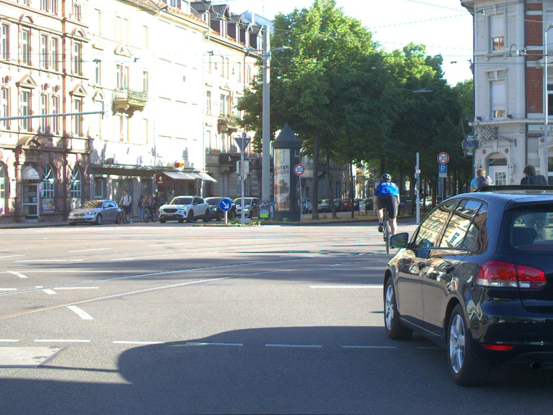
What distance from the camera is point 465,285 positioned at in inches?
324

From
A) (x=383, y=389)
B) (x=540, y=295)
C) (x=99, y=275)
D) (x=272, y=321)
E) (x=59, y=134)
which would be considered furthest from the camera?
(x=59, y=134)

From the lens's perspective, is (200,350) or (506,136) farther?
(506,136)

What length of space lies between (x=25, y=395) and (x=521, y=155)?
51774 millimetres

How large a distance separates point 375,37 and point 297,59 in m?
4.91

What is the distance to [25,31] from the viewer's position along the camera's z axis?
67360 mm

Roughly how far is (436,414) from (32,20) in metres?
62.9

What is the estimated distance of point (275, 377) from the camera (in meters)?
9.18

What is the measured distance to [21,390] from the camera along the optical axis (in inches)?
328

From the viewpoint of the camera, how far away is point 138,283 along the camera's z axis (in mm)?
17354

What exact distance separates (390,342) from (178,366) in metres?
2.60

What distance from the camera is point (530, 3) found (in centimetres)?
5754

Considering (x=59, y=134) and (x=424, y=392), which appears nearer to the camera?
(x=424, y=392)

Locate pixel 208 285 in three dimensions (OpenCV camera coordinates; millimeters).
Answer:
(-972, 1112, 16913)

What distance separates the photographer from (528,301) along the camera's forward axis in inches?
319

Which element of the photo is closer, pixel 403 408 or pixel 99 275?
pixel 403 408

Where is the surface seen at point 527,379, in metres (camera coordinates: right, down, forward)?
(1.74, 1.19, 8.22)

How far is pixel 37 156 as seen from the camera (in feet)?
224

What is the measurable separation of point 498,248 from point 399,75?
6110cm

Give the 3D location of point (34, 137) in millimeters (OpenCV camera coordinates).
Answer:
(-13902, -3973, 67759)

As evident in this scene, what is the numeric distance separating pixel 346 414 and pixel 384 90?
6239 centimetres

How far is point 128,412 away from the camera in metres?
7.85

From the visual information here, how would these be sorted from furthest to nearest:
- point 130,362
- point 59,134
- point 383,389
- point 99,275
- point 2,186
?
point 59,134 → point 2,186 → point 99,275 → point 130,362 → point 383,389
